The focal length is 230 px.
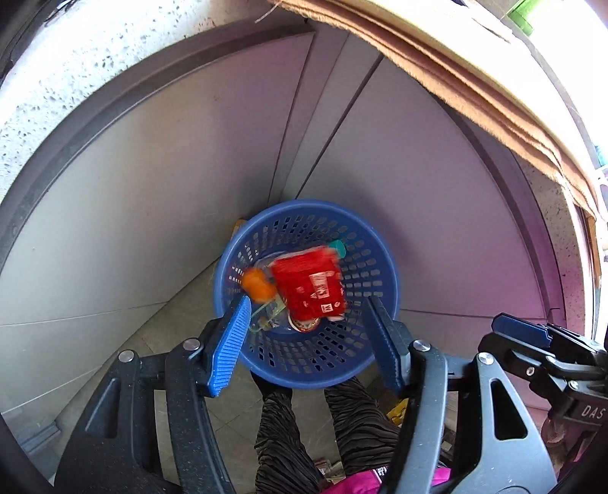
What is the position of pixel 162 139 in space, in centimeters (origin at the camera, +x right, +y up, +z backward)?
(-11.4, 8.1, -15.0)

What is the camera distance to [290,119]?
28.9 centimetres

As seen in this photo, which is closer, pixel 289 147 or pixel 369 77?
pixel 369 77

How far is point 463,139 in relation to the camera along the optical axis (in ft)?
0.56

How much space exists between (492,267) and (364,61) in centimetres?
29.0

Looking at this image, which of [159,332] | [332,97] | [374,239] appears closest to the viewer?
[332,97]

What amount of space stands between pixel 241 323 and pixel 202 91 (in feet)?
0.54

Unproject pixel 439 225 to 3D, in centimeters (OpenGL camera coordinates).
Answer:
(17.7, 1.9, -27.2)

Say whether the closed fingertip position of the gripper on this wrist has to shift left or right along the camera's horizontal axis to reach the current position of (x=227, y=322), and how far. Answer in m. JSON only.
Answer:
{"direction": "left", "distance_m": 0.032}

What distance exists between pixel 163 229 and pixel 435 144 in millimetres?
352

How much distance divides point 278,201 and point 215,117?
1.622 feet

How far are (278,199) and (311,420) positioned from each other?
87.2 cm

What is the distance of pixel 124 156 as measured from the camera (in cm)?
12.8

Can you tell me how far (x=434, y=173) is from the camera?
229 mm

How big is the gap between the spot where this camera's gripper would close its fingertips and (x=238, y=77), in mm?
178

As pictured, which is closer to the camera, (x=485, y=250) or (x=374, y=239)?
(x=485, y=250)

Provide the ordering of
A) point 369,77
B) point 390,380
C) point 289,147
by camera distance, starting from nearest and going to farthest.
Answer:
1. point 390,380
2. point 369,77
3. point 289,147

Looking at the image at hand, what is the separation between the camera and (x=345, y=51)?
195 millimetres

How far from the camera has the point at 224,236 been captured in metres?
0.57

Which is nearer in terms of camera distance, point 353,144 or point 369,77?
point 369,77

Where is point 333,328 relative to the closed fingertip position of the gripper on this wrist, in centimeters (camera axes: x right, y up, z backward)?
(5.5, -13.7, -29.9)

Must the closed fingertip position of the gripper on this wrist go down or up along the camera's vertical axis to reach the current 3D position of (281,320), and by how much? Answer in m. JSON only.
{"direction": "down", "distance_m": 0.132}

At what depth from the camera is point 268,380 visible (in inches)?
9.75

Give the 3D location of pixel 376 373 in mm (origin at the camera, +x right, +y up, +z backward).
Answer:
(307, -577, -866)

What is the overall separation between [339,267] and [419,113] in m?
0.32

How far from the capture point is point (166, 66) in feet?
0.31

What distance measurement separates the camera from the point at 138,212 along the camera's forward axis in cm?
20.1
